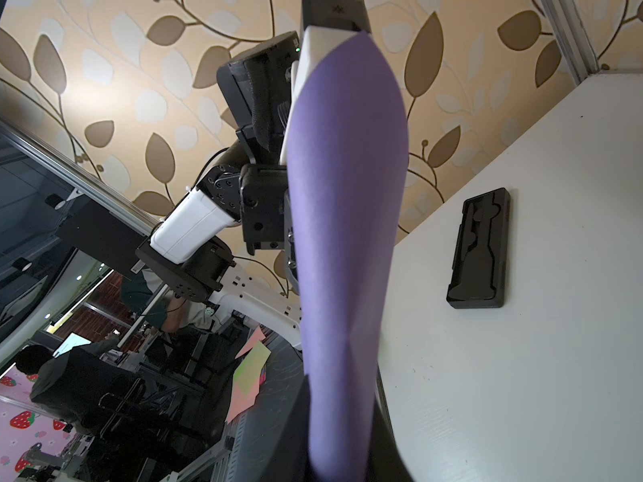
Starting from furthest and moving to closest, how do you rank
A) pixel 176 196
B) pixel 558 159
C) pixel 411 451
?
pixel 176 196
pixel 558 159
pixel 411 451

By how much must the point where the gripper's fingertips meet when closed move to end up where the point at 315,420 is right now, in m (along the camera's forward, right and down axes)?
(-0.037, -0.005, -0.013)

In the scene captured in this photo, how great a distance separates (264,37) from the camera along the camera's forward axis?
58.9cm

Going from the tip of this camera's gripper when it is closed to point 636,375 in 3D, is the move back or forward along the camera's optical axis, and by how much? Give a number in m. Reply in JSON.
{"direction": "forward", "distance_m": 0.182}

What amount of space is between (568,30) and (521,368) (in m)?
0.68

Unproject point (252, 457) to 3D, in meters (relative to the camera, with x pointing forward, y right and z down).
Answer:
(0.707, -0.174, 0.518)

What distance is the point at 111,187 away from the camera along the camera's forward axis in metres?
0.75

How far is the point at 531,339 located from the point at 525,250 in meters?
0.15

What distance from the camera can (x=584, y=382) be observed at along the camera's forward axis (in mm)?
308

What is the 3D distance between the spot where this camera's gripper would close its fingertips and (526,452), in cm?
37.2

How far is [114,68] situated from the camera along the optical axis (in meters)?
0.62

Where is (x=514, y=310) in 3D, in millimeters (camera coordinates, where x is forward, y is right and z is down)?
(418, 305, 103)

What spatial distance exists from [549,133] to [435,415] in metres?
0.59

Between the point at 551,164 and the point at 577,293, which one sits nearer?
the point at 577,293

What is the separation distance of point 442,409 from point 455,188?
0.55 m

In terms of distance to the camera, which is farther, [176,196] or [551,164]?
[176,196]

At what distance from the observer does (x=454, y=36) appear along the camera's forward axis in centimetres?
59.0

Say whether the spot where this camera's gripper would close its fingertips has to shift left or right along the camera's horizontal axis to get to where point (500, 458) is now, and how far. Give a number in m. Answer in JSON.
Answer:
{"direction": "right", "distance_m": 0.217}

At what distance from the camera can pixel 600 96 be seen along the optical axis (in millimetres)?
522

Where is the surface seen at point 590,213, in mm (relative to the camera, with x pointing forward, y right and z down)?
(410, 426, -41)

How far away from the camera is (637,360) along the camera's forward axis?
0.28 metres

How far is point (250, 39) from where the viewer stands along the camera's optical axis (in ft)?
1.94

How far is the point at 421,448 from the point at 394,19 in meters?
0.76

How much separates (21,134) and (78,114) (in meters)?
0.15

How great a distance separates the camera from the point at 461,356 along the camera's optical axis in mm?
443

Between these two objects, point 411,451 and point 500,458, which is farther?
point 411,451

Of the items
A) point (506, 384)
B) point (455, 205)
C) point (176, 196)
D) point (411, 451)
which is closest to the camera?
point (506, 384)
